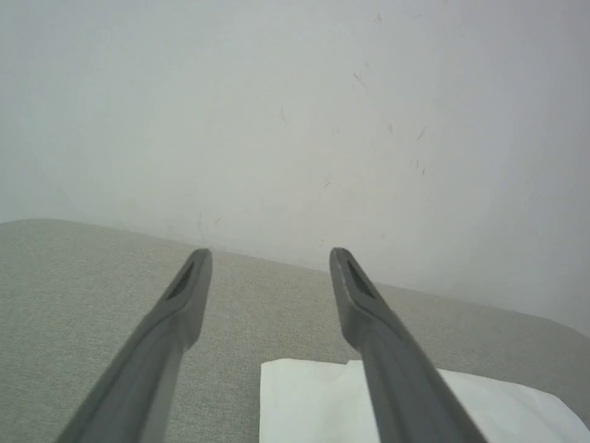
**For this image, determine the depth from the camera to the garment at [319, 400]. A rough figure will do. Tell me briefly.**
25 cm.

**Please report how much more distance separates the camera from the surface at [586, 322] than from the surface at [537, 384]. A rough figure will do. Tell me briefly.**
44 cm, approximately.

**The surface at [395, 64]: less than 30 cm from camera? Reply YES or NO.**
NO

